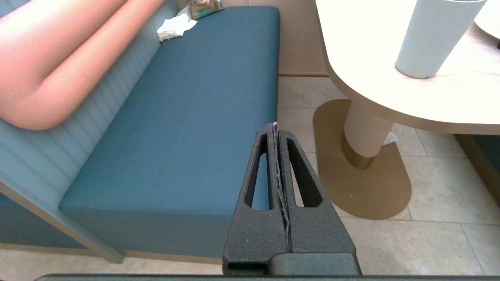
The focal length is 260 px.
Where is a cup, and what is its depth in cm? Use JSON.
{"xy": [441, 20], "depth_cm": 30.1}
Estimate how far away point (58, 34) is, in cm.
48.6
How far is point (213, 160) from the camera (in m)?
0.590
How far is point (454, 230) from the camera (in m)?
0.947
